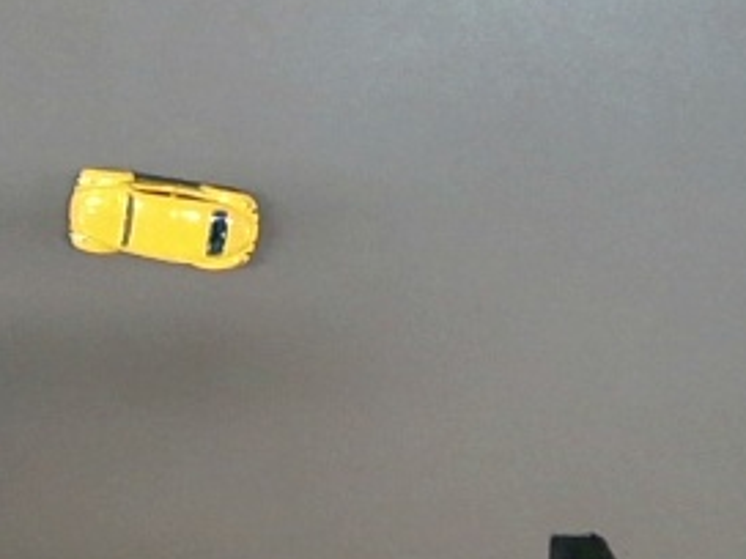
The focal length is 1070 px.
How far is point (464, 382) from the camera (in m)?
0.610
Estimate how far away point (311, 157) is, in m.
0.601
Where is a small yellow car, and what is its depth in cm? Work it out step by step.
Location: (149, 217)
Edges: (70, 206), (257, 234)
Size in pixels = sqrt((257 - 70)**2 + (234 - 206)**2) = 189 px
Physical size ~ 10.3 cm
Depth = focal length * physical size / size in pixels = 1070 * 10.3 / 189 = 58.3 cm
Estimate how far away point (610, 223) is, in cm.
59.9
